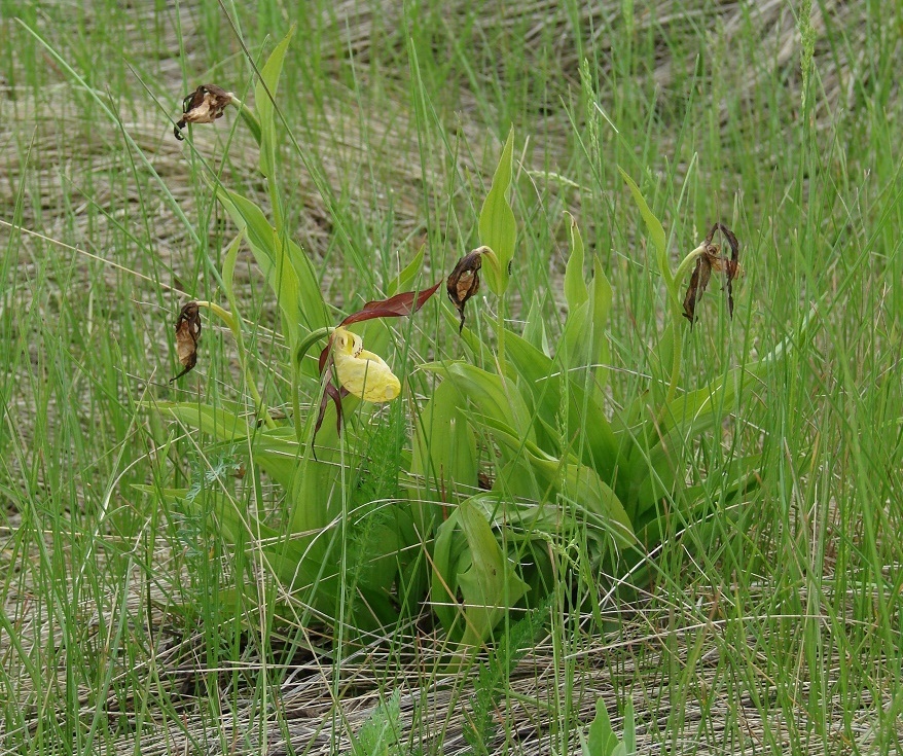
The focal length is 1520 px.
- how big is the brown withered bloom seen at (x=710, y=265) lengthwise
Give it in cm. Roughly is fine. Reply in plain English.
- About 6 cm, I think.
- Do you know how wide the green plant clump is? Give it in cm. Roughly is fine. Reply in plain English.
- Something like 36 cm.
- How far from the camera would you say the curved stem seen at (x=676, y=320) is? Give it in cm. Roughly is fine. Reply in plain English.
- Looks like 90 cm.
- So how far away from us is the flower stem seen at (x=242, y=357) in this picture? Give it in cm. Roughly is fine. Reply in plain English.
- Close to 92 cm.
- Report the depth value at the brown withered bloom seen at (x=710, y=265). Give it in cm. Roughly is fine. Reply in plain English.
- 87 cm, roughly.
